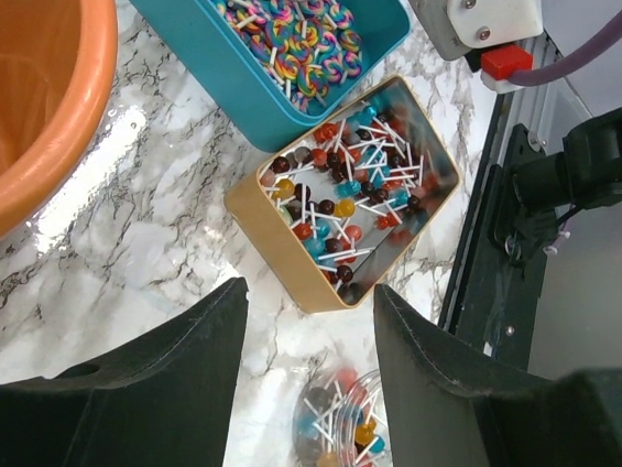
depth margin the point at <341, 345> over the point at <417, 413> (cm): 26
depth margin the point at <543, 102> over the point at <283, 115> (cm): 35
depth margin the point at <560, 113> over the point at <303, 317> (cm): 34
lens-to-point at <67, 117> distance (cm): 10
